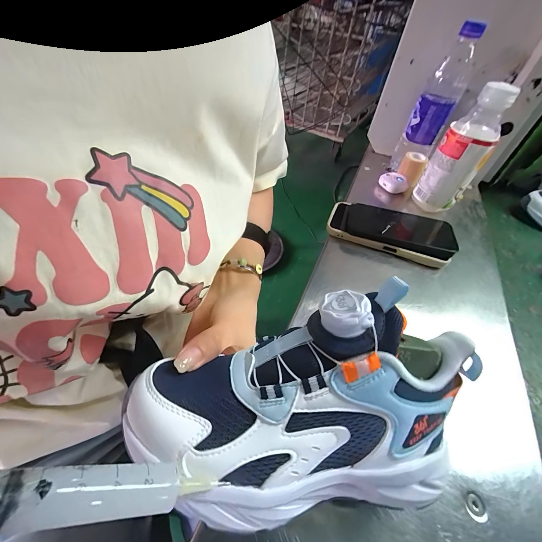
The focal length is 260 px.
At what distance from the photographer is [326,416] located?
13.8 centimetres

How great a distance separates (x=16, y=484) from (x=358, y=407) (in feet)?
0.46

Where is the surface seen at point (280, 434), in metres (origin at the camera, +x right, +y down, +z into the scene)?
(0.005, 0.085, 0.134)

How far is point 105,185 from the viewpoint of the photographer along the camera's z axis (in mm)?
125

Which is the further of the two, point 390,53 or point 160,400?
point 390,53

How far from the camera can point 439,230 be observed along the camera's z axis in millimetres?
457

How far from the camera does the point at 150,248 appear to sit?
0.469ft

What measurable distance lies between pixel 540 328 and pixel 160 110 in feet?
1.62

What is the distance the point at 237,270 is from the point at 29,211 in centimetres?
17.8

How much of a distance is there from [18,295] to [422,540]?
28.3 centimetres

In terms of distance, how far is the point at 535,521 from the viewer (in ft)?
0.62

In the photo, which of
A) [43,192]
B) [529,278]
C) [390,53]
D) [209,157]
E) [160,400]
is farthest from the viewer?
[390,53]

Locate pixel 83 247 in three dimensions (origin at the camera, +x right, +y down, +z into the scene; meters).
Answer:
(-0.088, -0.011, 0.121)

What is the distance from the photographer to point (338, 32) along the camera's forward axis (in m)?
1.62

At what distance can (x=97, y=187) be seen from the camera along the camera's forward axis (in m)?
0.12

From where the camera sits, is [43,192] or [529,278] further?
[529,278]

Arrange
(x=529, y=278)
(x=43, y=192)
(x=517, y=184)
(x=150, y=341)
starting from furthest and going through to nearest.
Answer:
(x=517, y=184), (x=529, y=278), (x=150, y=341), (x=43, y=192)

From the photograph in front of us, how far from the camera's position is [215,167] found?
6.90 inches

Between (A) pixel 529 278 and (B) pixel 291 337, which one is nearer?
(B) pixel 291 337

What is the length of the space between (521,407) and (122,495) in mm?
334

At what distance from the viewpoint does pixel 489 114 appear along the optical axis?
35.9 centimetres

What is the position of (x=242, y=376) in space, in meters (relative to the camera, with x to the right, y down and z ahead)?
(-0.017, 0.062, 0.152)

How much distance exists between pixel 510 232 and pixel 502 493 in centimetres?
45.5
